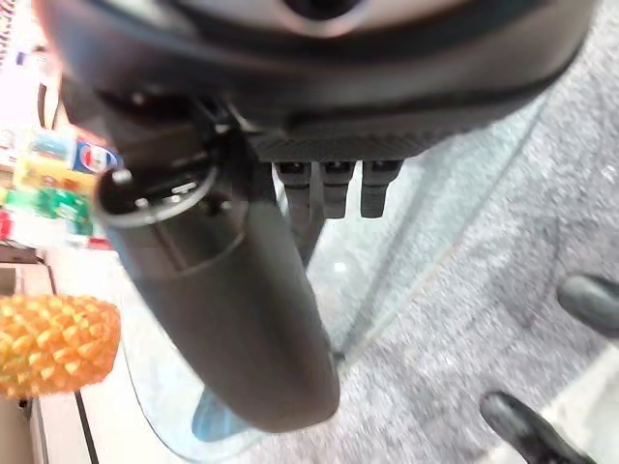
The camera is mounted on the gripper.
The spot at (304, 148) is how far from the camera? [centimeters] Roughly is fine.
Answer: It's 7 cm away.
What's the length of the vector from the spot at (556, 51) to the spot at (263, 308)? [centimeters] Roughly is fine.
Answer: roughly 7 cm
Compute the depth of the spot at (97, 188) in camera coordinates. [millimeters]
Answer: I'd estimate 54 mm.
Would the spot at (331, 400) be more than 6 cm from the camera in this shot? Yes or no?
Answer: Yes
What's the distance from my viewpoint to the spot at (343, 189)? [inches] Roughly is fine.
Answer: Close to 6 in.
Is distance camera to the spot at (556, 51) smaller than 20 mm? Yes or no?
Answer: No
